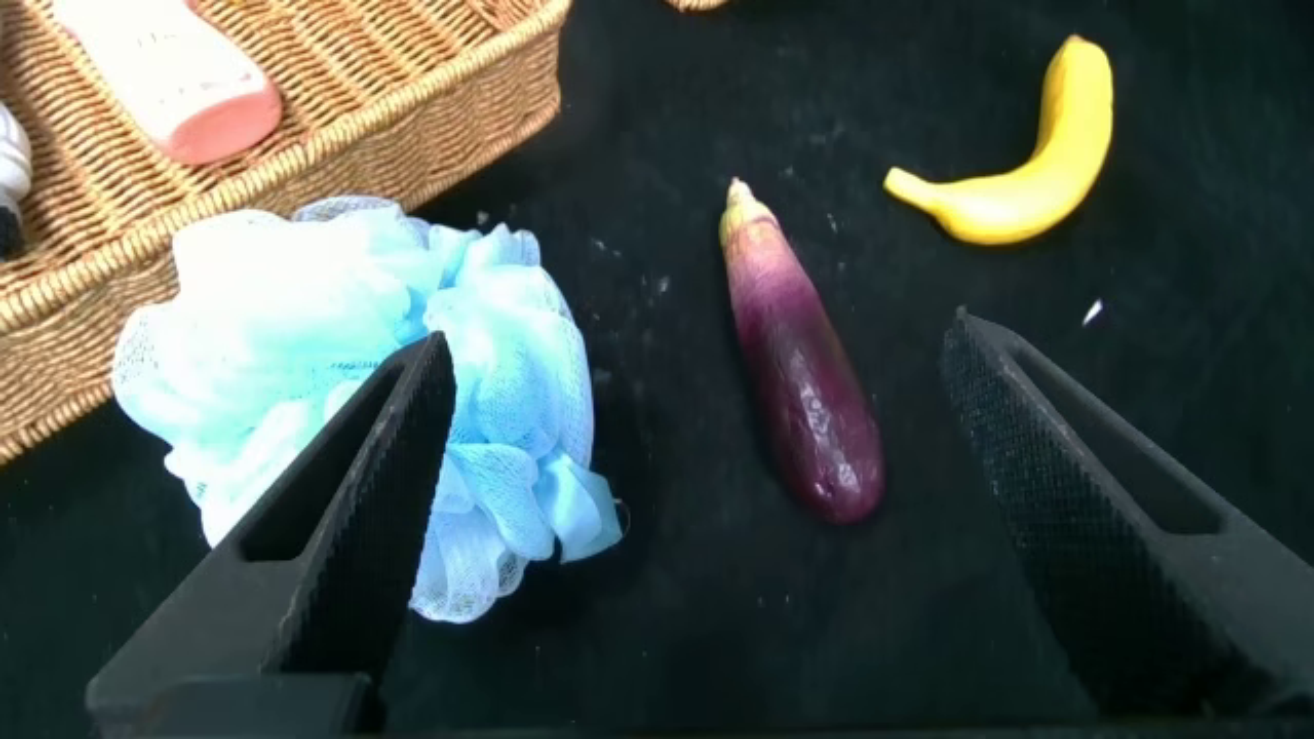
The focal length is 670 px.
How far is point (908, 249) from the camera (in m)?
0.344
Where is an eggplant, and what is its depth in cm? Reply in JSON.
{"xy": [814, 409], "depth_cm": 26.4}
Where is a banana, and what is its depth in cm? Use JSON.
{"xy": [1000, 208], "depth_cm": 33.5}
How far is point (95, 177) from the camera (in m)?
0.276
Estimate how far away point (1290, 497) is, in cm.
32.4
